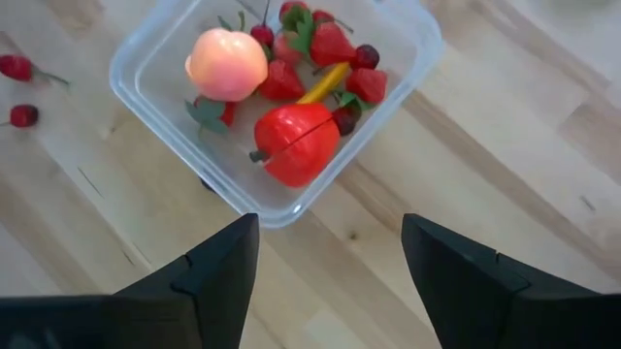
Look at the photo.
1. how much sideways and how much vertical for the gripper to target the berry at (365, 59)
It needs 3.2 centimetres to the right and 5.3 centimetres up.
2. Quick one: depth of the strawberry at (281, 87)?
That's 24.2 centimetres.
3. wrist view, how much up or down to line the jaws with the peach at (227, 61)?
Go 5.2 centimetres up.
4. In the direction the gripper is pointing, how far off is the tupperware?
Something like 19.5 centimetres.
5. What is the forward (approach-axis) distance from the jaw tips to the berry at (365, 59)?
That'd be 16.1 centimetres.
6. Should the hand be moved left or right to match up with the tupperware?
Looks like right.
